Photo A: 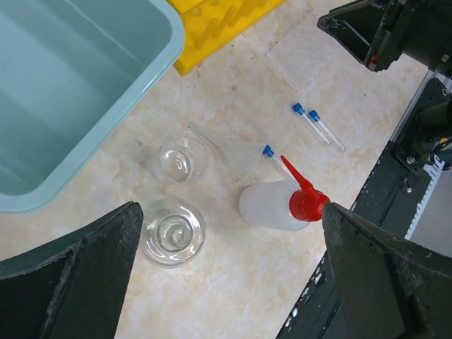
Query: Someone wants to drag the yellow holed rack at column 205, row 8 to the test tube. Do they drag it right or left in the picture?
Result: right
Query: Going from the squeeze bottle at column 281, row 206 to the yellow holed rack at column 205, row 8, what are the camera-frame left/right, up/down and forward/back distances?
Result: left by 0.088 m, up by 0.250 m, forward by 0.065 m
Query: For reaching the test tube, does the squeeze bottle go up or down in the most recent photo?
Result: up
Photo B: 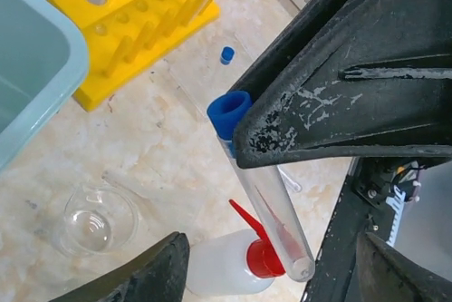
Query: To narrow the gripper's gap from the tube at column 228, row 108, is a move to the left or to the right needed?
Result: left
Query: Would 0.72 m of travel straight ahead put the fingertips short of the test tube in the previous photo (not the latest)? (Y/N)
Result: N
